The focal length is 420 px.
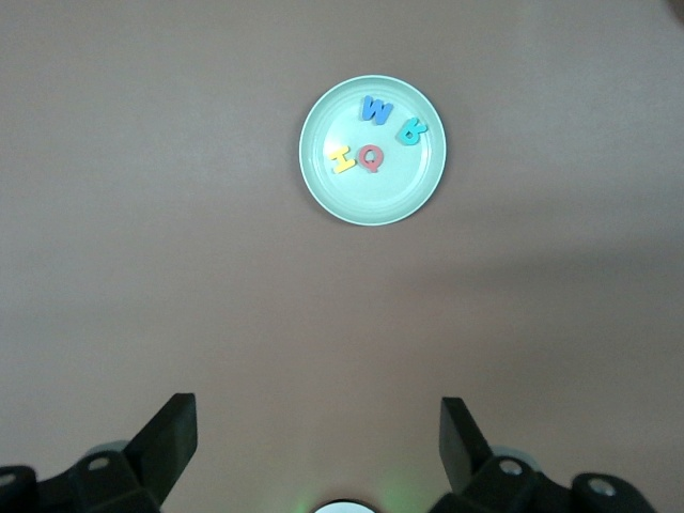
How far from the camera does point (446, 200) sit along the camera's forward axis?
0.598 m

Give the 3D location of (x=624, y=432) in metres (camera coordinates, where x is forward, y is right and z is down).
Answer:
(0.660, 0.449, 0.275)

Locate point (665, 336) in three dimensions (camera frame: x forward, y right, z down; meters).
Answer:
(0.627, 0.489, 0.115)

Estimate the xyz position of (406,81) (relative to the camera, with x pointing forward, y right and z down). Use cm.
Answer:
(56.6, 8.4, -24.6)

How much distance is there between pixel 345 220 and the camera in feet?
1.916

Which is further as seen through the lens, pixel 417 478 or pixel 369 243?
pixel 417 478

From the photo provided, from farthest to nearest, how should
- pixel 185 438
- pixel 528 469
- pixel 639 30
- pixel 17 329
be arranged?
1. pixel 17 329
2. pixel 639 30
3. pixel 185 438
4. pixel 528 469

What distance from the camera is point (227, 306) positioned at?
0.643m

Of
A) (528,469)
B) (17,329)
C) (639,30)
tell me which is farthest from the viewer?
(17,329)

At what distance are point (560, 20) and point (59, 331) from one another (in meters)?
0.871

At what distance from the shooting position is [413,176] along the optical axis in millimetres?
585

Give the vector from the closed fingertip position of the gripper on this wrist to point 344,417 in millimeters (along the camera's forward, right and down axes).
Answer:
(508, 9, 192)

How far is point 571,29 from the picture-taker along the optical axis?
1.781ft

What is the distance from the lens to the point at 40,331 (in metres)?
0.665

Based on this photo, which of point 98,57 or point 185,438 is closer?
point 185,438

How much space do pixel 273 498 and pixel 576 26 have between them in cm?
85.7

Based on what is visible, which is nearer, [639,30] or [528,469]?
[528,469]

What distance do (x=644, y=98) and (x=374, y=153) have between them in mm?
373

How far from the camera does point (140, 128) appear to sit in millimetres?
591

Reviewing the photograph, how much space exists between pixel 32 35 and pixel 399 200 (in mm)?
557

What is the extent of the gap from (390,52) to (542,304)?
1.395 feet

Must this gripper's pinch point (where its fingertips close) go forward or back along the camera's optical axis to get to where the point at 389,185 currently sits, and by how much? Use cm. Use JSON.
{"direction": "forward", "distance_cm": 42.6}

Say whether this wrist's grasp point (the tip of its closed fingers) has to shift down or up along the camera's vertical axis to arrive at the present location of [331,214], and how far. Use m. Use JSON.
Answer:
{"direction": "up", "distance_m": 0.131}

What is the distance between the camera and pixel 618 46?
545 mm

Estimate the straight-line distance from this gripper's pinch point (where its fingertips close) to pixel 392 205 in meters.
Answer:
0.456

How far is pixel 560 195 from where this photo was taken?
0.589 m

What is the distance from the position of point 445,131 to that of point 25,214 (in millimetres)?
638
